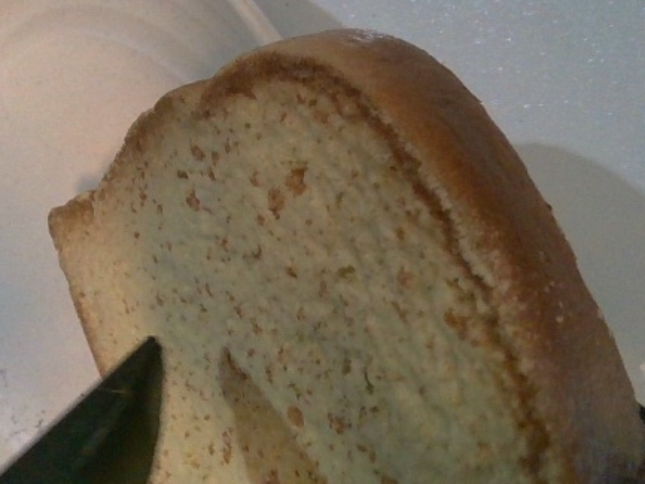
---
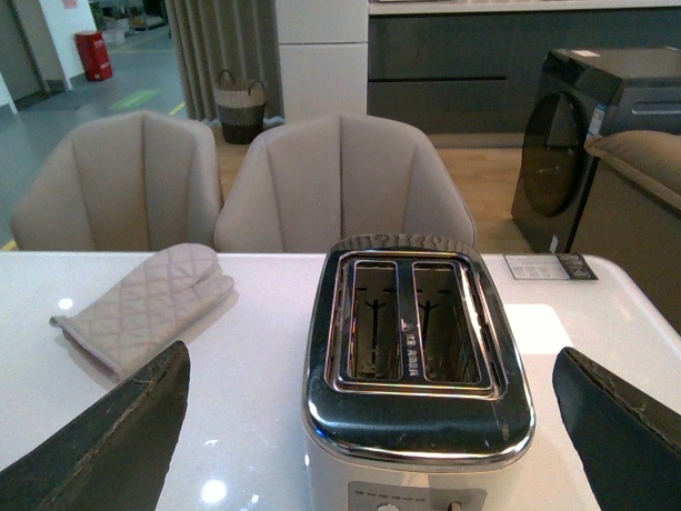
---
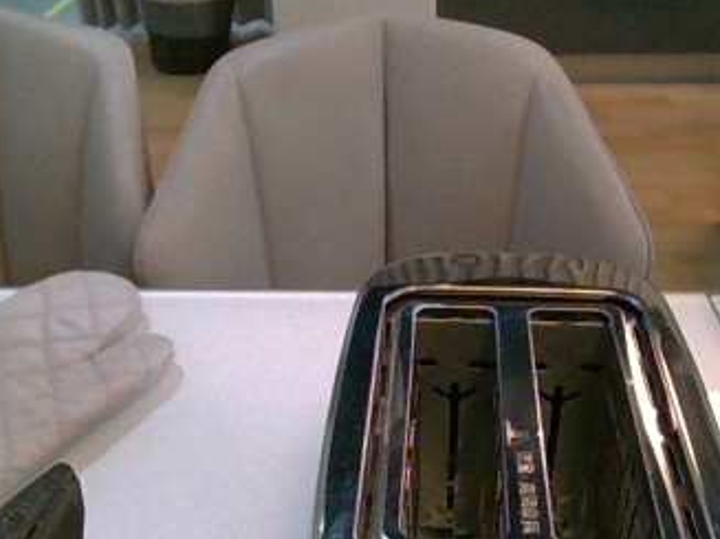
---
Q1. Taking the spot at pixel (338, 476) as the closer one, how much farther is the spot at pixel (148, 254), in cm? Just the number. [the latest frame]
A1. 51.5

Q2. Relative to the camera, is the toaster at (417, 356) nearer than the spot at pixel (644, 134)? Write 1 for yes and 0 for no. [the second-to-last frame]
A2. 1

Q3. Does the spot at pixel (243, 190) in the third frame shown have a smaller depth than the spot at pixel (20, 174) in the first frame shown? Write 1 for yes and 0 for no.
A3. 0

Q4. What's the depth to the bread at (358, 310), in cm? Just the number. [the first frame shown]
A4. 7.7

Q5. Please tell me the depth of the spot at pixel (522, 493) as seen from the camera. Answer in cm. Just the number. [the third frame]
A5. 31.0

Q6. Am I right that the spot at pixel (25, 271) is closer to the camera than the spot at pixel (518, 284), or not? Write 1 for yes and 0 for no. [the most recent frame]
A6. 0

